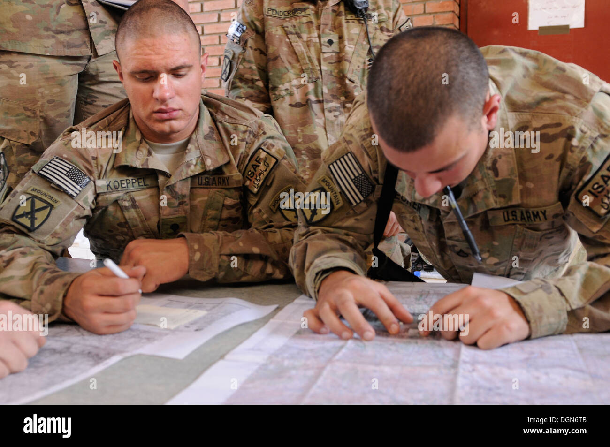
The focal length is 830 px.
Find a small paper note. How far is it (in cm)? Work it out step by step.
Pixel: (166, 316)
Endpoints: (136, 316), (207, 313)
Apparent size = √((207 − 136)² + (316 − 313)²) = 71 px
True size ≈ 10.3 cm
Depth = focal length × true size / apparent size = 830 × 10.3 / 71 = 120.4 cm
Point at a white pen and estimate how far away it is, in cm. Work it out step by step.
Pixel: (117, 270)
Endpoints: (104, 259), (141, 292)
Apparent size = √((141 − 104)² + (292 − 259)²) = 50 px
True size ≈ 6.9 cm
Depth = focal length × true size / apparent size = 830 × 6.9 / 50 = 114.5 cm
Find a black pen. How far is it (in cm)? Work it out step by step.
Pixel: (463, 224)
Endpoints: (446, 186), (480, 263)
Apparent size = √((480 − 446)² + (263 − 186)²) = 84 px
True size ≈ 12.6 cm
Depth = focal length × true size / apparent size = 830 × 12.6 / 84 = 124.5 cm
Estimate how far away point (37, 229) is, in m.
1.36
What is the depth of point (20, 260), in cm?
127.9
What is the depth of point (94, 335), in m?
1.16
